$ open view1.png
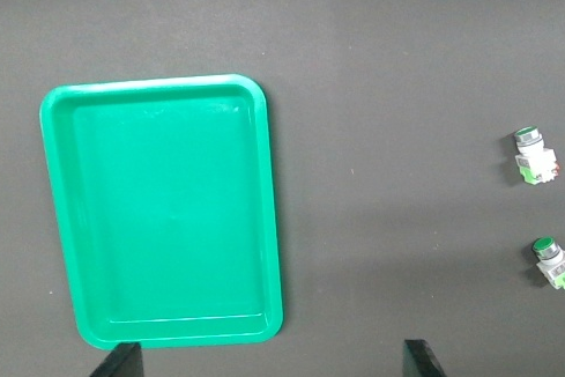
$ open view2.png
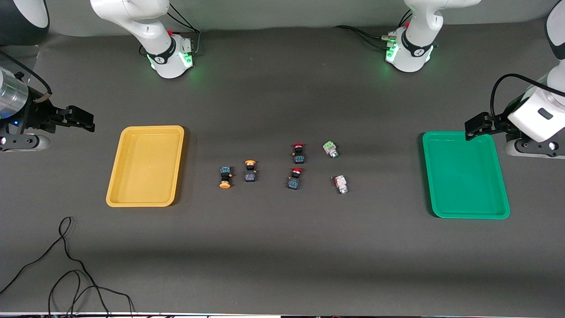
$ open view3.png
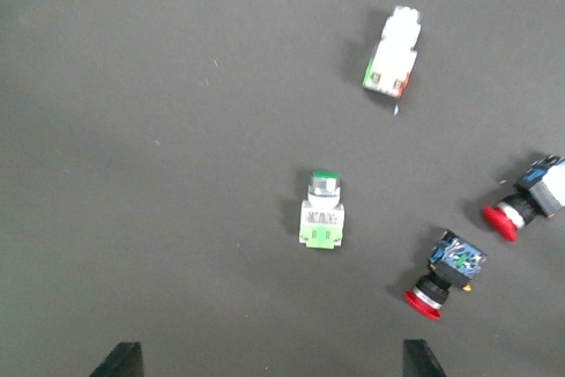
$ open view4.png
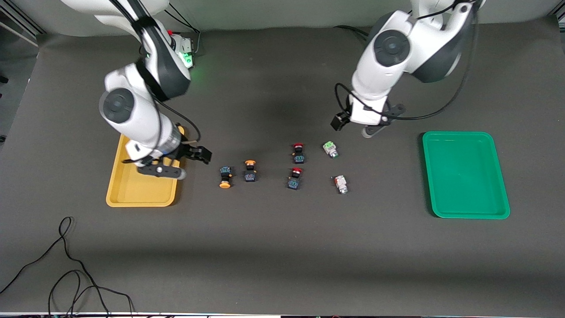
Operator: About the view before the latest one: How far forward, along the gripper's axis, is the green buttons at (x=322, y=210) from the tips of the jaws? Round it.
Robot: About 9 inches.
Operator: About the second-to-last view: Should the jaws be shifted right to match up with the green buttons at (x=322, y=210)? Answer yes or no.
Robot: Yes.
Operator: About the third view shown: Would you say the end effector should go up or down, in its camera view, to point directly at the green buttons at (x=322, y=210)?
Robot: Up.
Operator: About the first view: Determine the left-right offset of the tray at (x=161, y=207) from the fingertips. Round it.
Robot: Left: 7 inches.
